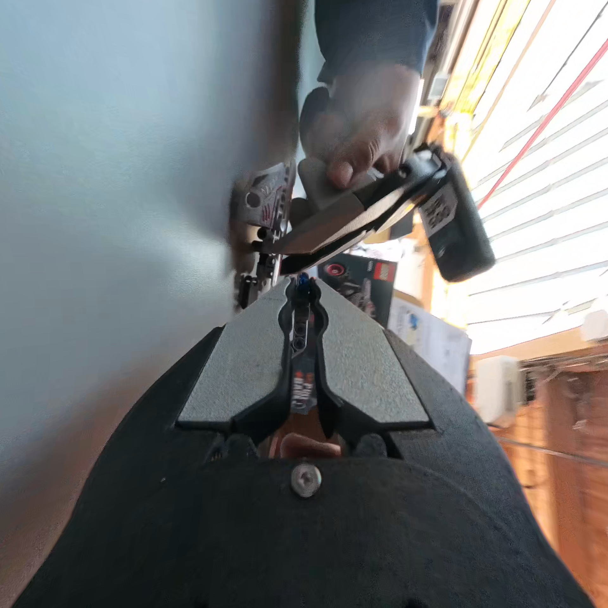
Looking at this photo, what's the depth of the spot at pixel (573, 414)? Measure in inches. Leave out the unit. 108.7
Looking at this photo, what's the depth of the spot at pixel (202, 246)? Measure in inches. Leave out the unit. 4.8
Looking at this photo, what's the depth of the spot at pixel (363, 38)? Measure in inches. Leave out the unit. 7.3
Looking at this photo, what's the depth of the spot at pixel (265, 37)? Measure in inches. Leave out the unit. 5.6
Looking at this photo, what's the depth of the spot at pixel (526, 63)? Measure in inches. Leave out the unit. 162.0
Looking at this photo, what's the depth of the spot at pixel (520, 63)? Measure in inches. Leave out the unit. 162.2
